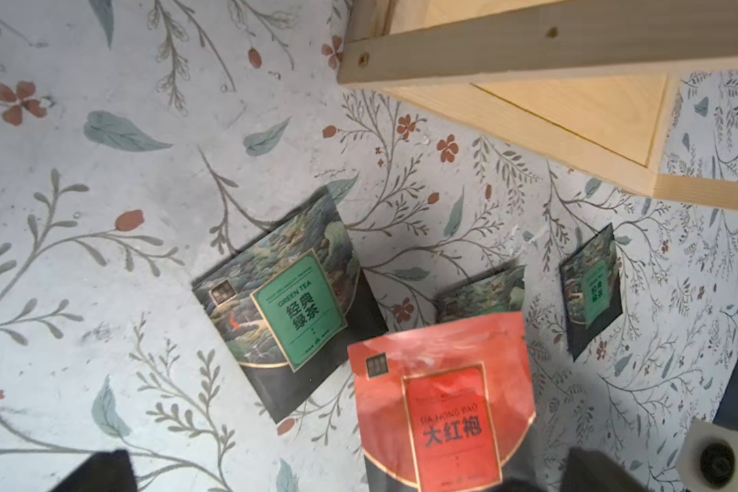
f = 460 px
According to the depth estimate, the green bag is 229 mm from the camera.
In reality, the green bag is 78 mm wide.
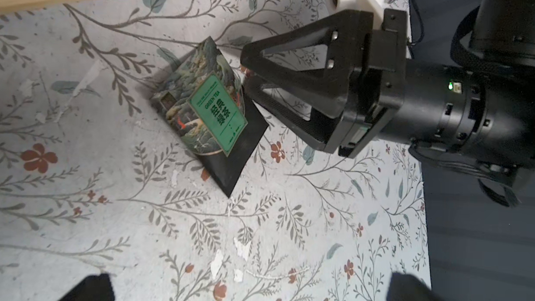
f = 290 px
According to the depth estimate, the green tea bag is 213 mm from the camera.
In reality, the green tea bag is 87 mm wide.
